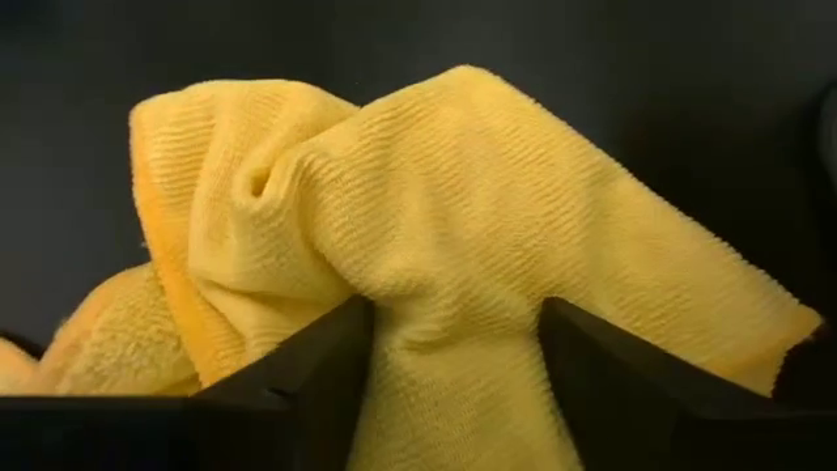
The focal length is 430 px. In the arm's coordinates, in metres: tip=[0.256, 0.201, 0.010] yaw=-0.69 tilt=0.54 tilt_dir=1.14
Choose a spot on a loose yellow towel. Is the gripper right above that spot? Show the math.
Loose yellow towel: pixel (450, 308)
Going straight down, the gripper lands at: (462, 311)
Offset right in the image ≈ -0.001 m
Offset up in the image ≈ 0.002 m
Image right, in the arm's axes = (cos(yaw), sin(yaw)) = (cos(-0.69), sin(-0.69)) = (0.771, -0.637)
Image up, in the arm's axes = (-sin(yaw), cos(yaw)) = (0.637, 0.771)
Move = offset right * image right + offset up * image up = -0.001 * (0.771, -0.637) + 0.002 * (0.637, 0.771) = (0.001, 0.002) m
Goal = tip + move = (0.256, 0.201) + (0.001, 0.002) = (0.257, 0.203) m
Length of the move = sqrt(0.001^2 + 0.002^2) = 0.002 m
Lined up (within 0.02 m)? 0.002 < 0.02, so yes
